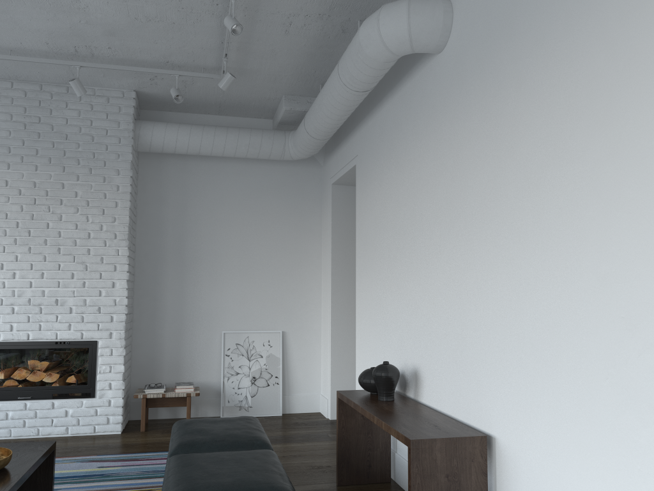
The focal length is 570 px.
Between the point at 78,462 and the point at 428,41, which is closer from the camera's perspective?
the point at 428,41

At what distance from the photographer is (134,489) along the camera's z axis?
3.65 metres

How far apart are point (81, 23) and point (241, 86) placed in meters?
1.57

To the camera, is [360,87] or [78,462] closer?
[360,87]

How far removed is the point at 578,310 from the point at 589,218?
34 cm

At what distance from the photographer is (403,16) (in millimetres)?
3205

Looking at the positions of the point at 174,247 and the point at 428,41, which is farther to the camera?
the point at 174,247

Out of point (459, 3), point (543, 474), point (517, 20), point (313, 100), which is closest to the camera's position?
point (543, 474)

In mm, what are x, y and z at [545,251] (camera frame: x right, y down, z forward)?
(887, 25, 2296)

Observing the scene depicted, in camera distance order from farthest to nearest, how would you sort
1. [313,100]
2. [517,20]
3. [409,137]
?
[313,100] → [409,137] → [517,20]

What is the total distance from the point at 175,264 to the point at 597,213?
15.5 ft

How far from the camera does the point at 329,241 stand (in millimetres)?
6012

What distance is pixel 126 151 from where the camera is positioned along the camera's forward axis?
5.38 metres

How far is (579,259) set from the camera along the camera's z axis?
2.09 meters

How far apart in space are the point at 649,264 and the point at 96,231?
15.5ft

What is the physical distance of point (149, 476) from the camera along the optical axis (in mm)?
3911

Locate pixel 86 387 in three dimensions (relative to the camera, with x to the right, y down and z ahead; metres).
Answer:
(-2.18, 1.28, 5.13)

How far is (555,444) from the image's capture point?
2199mm

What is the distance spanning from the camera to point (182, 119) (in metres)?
6.11

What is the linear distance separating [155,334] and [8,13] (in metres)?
3.19

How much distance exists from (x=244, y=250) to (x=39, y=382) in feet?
7.58

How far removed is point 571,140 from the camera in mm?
2155

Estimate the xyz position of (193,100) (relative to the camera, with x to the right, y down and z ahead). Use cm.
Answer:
(-136, -147, 574)
